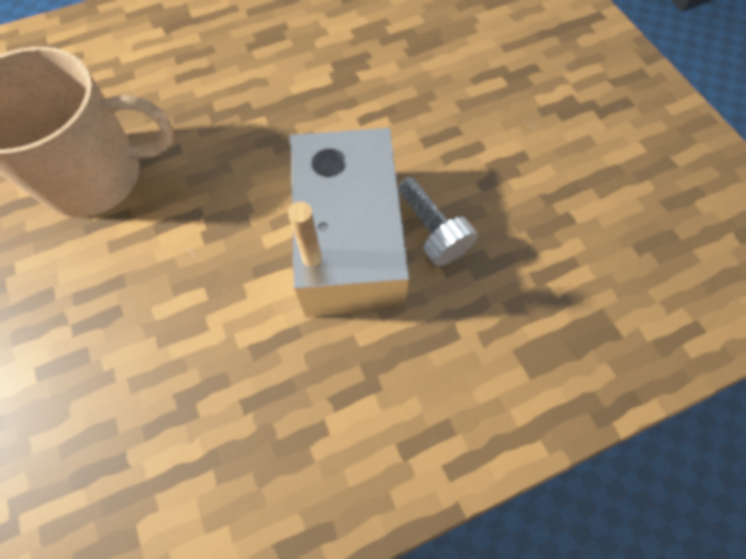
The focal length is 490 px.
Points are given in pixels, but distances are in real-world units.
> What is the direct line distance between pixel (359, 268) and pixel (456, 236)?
0.08 meters
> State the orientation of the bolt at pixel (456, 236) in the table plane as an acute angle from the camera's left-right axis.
59 degrees
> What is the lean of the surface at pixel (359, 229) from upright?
90 degrees
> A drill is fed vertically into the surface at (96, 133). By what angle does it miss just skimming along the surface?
2 degrees
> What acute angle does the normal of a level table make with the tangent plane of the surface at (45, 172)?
3 degrees
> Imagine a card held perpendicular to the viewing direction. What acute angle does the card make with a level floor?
24 degrees
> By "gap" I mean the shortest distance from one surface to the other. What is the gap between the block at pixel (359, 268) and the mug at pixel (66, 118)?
0.10 meters
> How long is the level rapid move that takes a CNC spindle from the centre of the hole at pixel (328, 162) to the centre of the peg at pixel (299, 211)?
0.08 meters
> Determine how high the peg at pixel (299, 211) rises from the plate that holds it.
0.06 meters
